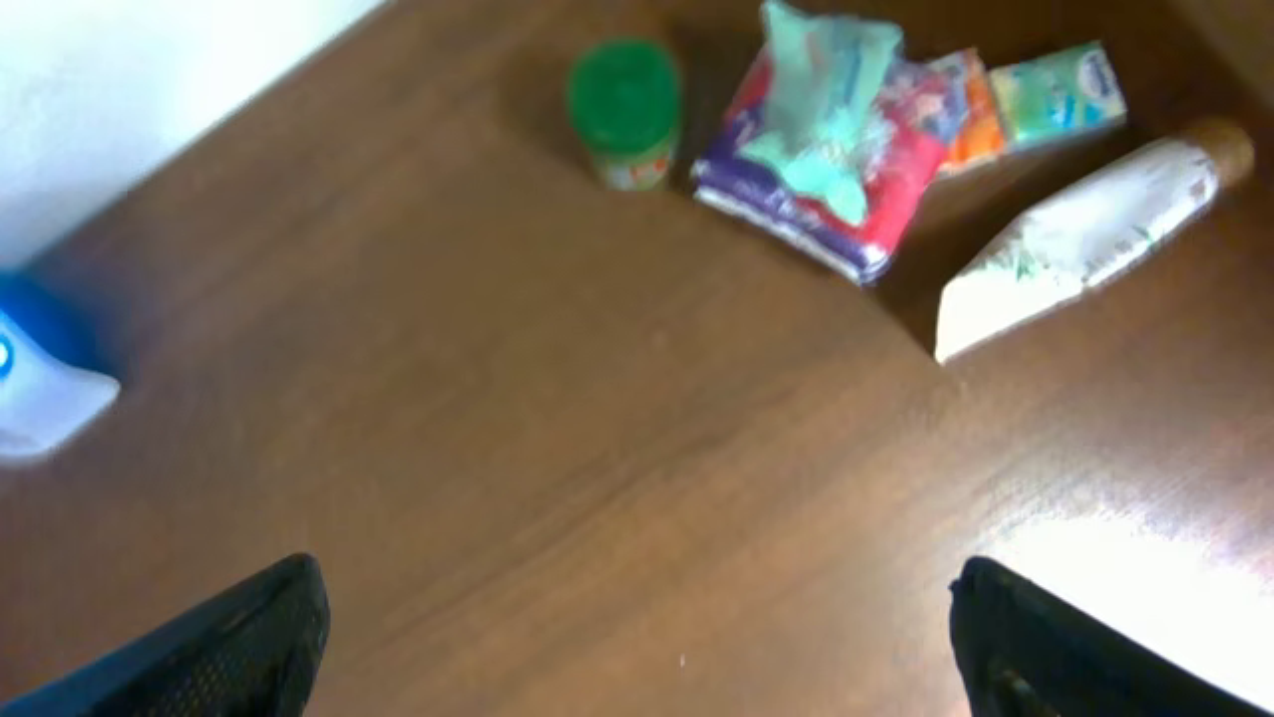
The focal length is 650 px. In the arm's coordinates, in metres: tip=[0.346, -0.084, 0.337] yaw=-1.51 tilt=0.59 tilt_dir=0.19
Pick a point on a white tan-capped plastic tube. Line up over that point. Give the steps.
White tan-capped plastic tube: pixel (1081, 238)
Spot straight below the gripper: (675, 486)
Offset right in the picture ≈ 0.259 m
Offset up in the picture ≈ 0.159 m
Picture right, in the arm's axes = (cos(yaw), sin(yaw)) = (cos(-1.51), sin(-1.51)) = (0.061, -0.998)
Picture up, in the arm's axes = (-sin(yaw), cos(yaw)) = (0.998, 0.061)
Move = offset right × picture right + offset up × picture up = 0.259 × (0.061, -0.998) + 0.159 × (0.998, 0.061) = (0.174, -0.249) m
New position = tip + move = (0.346, -0.084) + (0.174, -0.249) = (0.520, -0.333) m
Distance to move = √(0.174² + (-0.249)²) = 0.304 m
Lined up to begin with (within 0.02 m)? 0.304 ≥ 0.02, so no
